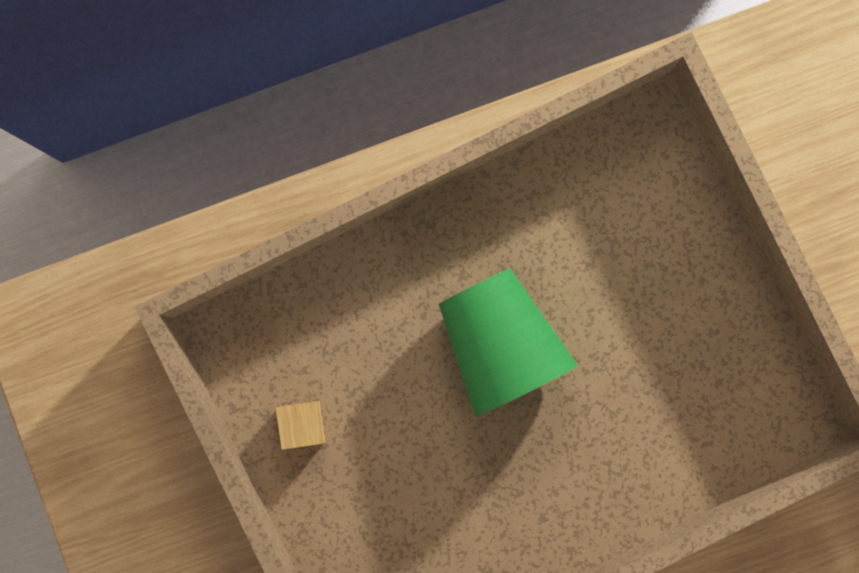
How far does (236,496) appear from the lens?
1.364 meters

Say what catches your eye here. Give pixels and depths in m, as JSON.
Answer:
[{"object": "cube", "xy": [300, 424], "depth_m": 1.410}]

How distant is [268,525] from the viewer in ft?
4.606

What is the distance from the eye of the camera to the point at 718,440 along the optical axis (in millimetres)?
1438

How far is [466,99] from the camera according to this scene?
88.83 inches

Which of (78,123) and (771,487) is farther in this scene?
(78,123)

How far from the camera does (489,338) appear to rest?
137.2 centimetres

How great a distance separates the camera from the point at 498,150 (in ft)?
4.596

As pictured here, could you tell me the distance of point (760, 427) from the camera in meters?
1.439

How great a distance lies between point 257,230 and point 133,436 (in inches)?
6.38

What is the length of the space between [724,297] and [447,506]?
9.21 inches

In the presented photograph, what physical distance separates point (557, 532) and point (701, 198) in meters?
0.246

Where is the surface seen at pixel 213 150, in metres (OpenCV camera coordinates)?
(-0.228, -0.143, 2.254)

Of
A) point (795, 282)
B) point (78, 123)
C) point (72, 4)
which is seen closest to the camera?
point (795, 282)

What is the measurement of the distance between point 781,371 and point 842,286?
71 millimetres

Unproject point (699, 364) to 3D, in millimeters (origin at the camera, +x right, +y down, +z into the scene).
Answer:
(182, 53, 1440)

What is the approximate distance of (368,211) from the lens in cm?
137.1
